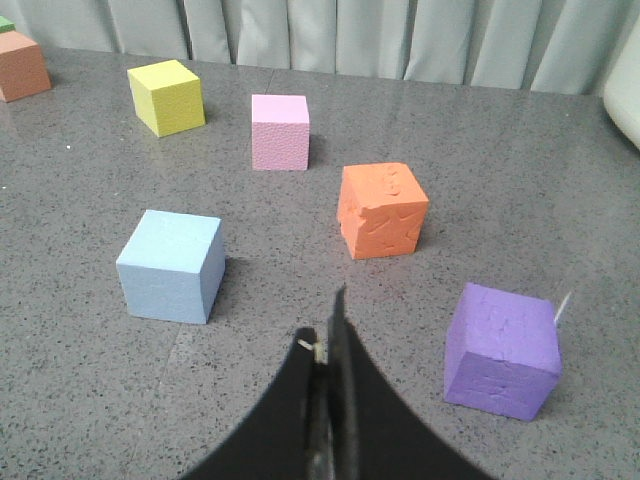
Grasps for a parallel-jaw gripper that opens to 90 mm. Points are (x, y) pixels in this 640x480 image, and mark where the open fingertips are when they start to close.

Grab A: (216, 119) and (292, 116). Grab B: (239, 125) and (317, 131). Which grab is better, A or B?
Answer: B

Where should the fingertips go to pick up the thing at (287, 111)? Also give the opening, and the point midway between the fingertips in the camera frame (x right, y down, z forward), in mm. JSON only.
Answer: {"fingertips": [[243, 132], [315, 134]], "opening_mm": 80, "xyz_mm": [-41, -105, 545]}

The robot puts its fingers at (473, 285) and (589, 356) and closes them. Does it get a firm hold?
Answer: No

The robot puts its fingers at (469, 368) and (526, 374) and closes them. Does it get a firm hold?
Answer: No

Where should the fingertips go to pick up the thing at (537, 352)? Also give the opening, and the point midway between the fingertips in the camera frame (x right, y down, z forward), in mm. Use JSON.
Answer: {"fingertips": [[430, 337], [563, 363]], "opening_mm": 89, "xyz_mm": [123, 84, 341]}

